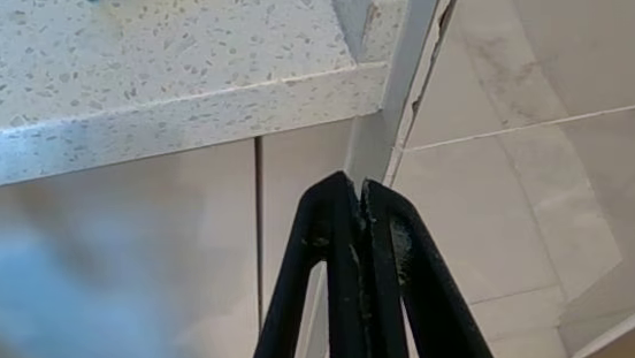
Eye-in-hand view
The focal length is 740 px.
Query: What's the depth of the spot at x=584, y=65 in this frame? (Unit: cm)
Result: Looks like 34.7 cm.
Query: From where the camera sits, does the spot at x=341, y=136 lie nearer than the spot at x=176, y=73?
Result: No
Query: Distance of the spot at x=521, y=220 from the lens? (Unit: cm)
Result: Depth: 51.7 cm.
Query: please estimate depth for the spot at x=200, y=253
(Unit: cm)
Result: Depth: 50.5 cm.
Query: How far does the spot at x=264, y=172 sit from the spot at x=260, y=197? (Unit: cm)
Result: The distance is about 2.9 cm.
Query: what is distance of the spot at x=260, y=197 to the camera
(Unit: cm)
Result: 44.9 cm from the camera.
